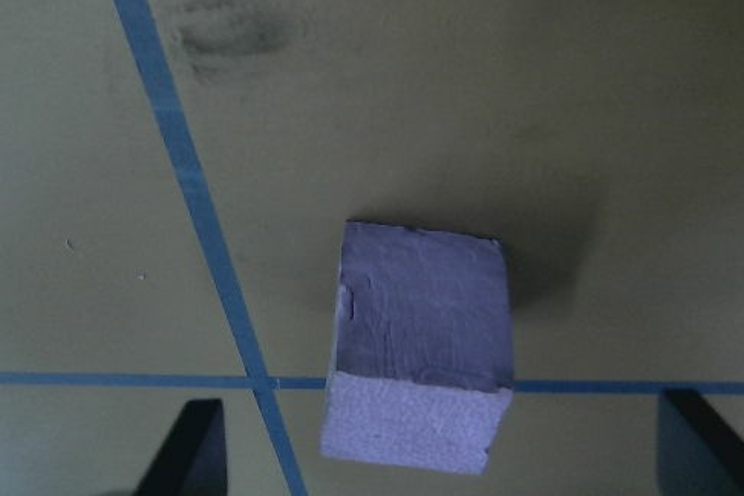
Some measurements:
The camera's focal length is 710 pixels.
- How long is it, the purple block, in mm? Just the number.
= 80
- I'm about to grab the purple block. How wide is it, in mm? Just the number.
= 56
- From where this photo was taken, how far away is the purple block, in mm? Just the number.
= 215
